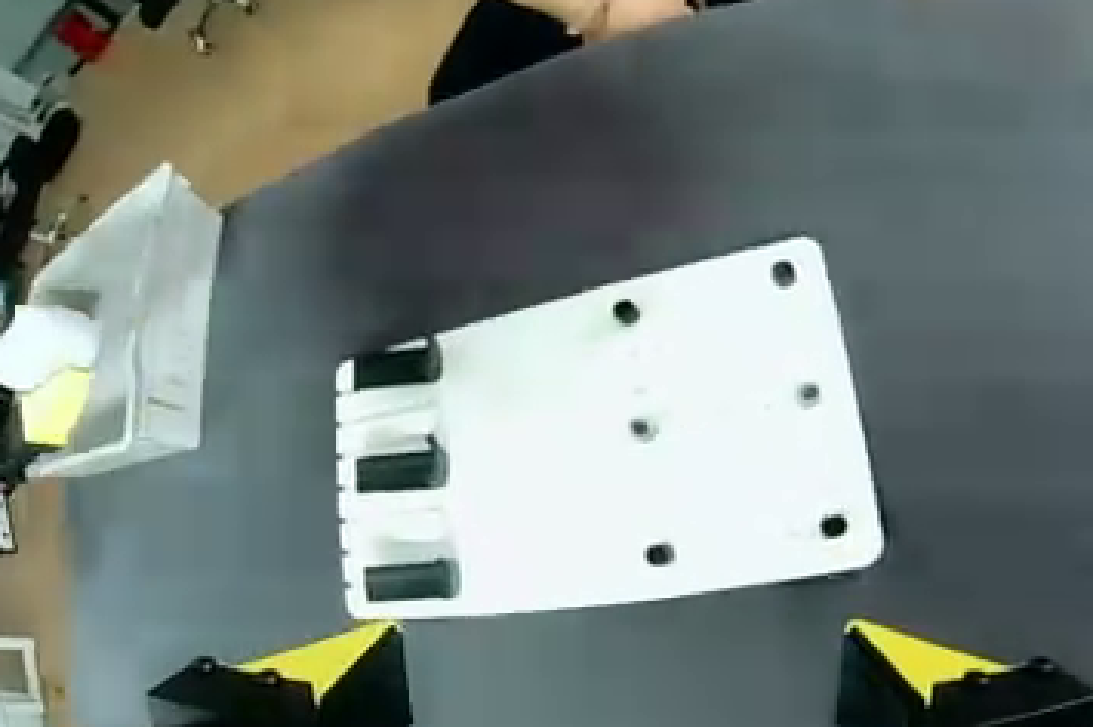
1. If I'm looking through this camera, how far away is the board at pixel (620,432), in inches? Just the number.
12.6
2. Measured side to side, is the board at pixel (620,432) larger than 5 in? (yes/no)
yes
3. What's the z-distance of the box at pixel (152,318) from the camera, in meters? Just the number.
0.396
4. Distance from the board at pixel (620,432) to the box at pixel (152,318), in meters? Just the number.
0.384
